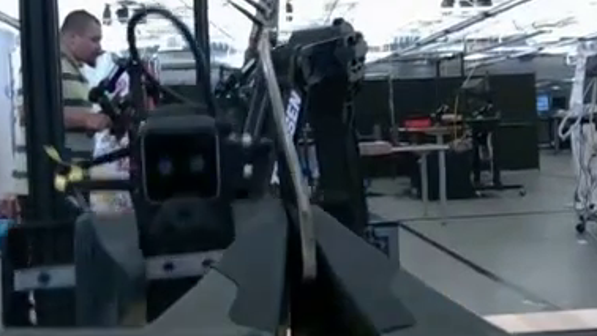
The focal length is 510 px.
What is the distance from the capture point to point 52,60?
554mm

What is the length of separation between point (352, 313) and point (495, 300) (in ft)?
10.380

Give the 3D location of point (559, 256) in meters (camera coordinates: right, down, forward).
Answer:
(1.736, 0.586, 3.656)

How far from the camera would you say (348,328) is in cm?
7.1

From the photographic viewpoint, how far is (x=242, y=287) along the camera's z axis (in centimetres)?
6.9

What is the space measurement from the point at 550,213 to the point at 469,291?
2.301m

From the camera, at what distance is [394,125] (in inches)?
206.64

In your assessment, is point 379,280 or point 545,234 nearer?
point 379,280

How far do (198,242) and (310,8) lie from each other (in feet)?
16.943

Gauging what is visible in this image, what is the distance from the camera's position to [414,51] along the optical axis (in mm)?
5284

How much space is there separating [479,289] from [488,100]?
2.767m

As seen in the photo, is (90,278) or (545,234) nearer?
(90,278)

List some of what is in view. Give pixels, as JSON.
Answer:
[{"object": "person", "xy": [78, 71]}, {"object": "slim fork", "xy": [272, 95]}]

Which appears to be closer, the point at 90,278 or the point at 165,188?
the point at 90,278

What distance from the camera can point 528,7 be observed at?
5291mm

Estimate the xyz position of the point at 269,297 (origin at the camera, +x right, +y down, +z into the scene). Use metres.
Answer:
(-0.004, 0.017, 0.067)

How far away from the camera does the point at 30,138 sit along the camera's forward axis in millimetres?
548

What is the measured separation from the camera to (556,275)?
10.838 ft
